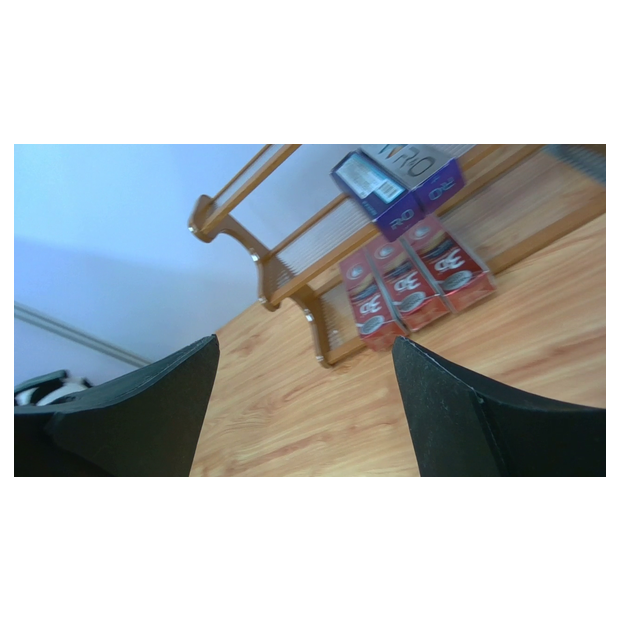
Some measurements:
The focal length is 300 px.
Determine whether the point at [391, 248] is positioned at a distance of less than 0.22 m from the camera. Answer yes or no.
no
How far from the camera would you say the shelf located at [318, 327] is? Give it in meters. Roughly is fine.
Roughly 0.55 m.
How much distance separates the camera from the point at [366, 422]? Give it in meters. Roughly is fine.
Around 0.42 m.
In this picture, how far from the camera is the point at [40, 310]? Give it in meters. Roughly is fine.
0.83 m, roughly.
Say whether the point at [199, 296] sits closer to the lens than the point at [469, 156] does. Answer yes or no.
no
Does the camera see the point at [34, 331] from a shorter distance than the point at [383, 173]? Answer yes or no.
no
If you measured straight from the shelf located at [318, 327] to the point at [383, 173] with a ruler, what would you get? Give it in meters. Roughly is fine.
Somewhere around 0.28 m.
